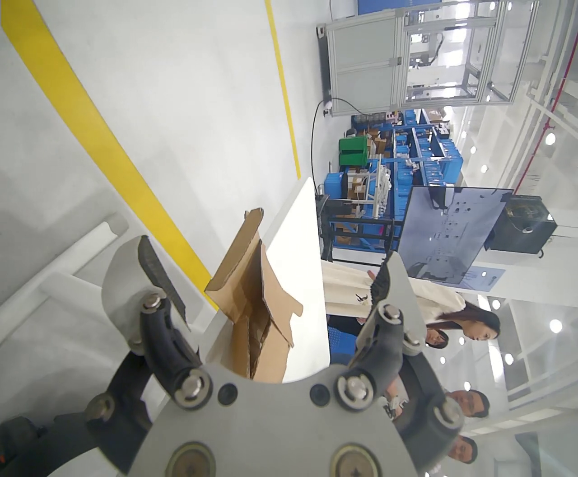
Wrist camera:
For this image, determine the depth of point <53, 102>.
Around 0.47 m.

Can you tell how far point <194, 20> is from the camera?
0.80 m.

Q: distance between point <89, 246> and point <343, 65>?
It comes to 3.02 m.

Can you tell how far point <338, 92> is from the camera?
Estimated at 2.61 m.

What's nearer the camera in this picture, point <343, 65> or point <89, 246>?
Point <89, 246> sits closer.

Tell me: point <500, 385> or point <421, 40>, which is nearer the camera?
Point <421, 40>, I think.

